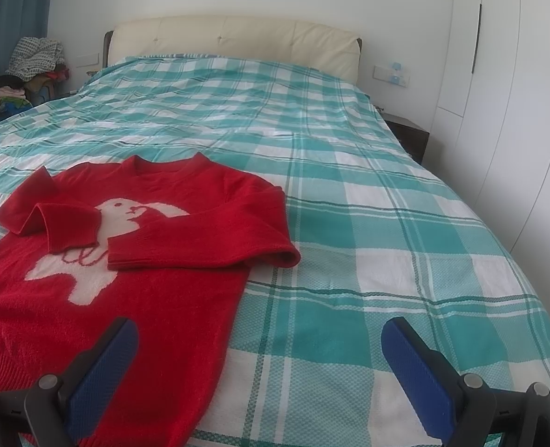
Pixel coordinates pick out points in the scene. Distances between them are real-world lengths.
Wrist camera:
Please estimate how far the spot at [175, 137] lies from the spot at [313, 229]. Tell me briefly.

Looks like 0.457 m.

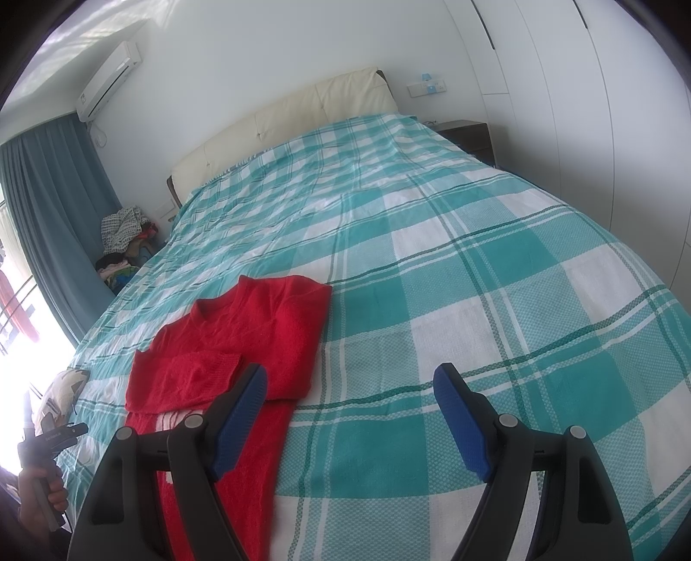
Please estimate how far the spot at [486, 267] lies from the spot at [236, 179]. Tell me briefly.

Looks like 1.548 m.

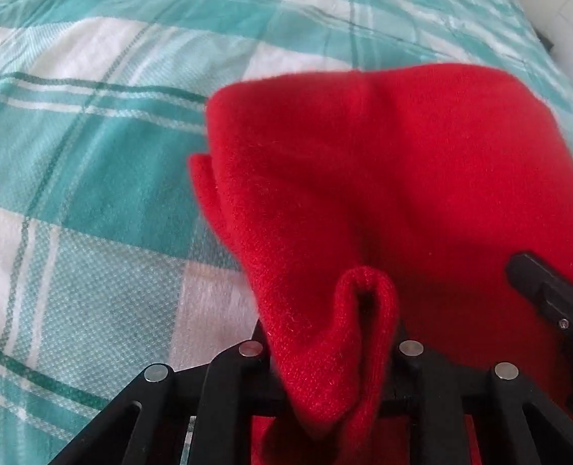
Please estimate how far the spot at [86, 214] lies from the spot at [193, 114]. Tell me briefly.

Looks like 0.083 m.

